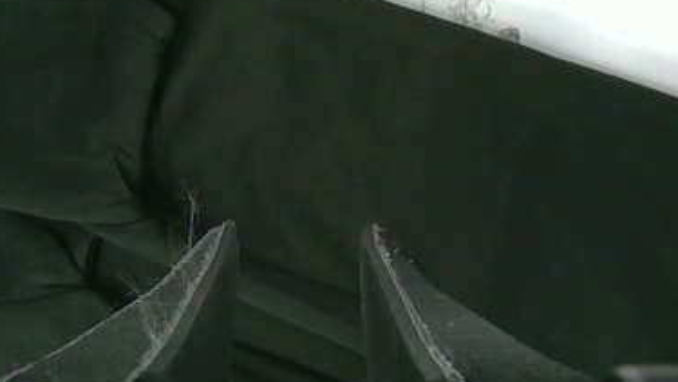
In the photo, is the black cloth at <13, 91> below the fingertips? No.
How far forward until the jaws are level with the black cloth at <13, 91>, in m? The black cloth at <13, 91> is 0.101 m ahead.
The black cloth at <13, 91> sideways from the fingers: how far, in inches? My estimate is 4.1 in left.
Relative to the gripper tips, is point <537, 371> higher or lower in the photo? Point <537, 371> is lower in the photo.
